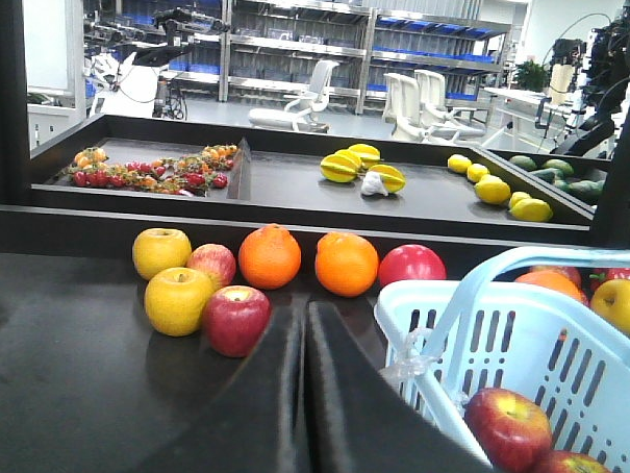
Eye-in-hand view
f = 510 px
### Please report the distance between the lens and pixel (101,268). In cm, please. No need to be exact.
76 centimeters

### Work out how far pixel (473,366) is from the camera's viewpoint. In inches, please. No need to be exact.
20 inches

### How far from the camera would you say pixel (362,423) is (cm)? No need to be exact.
7 centimeters

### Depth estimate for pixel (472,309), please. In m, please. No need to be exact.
0.32 meters

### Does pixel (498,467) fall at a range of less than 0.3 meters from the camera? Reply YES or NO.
NO

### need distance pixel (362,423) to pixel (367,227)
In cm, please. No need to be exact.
86 centimeters

